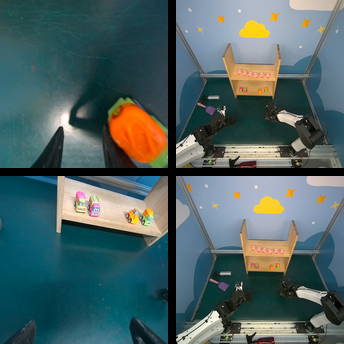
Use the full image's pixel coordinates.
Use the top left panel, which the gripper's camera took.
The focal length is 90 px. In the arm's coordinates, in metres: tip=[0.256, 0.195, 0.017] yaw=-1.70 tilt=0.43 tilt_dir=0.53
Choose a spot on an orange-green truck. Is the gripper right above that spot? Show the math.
Orange-green truck: pixel (138, 136)
Where the gripper would land: (82, 126)
Offset right in the image ≈ 0.042 m
Offset up in the image ≈ 0.023 m (measured parallel to the ground, though from here the point appears below the landing spot)
Image right, in the arm's axes = (cos(yaw), sin(yaw)) = (cos(-1.70), sin(-1.70)) = (-0.129, -0.992)
Image up, in the arm's axes = (-sin(yaw), cos(yaw)) = (0.992, -0.129)
Move = offset right × image right + offset up × image up = 0.042 × (-0.129, -0.992) + 0.023 × (0.992, -0.129) = (0.017, -0.045) m
Target = tip + move = (0.256, 0.195) + (0.017, -0.045) = (0.273, 0.150) m
Length of the move = √(0.017² + (-0.045)²) = 0.048 m
Lined up (within 0.02 m)? 0.048 ≥ 0.02, so no
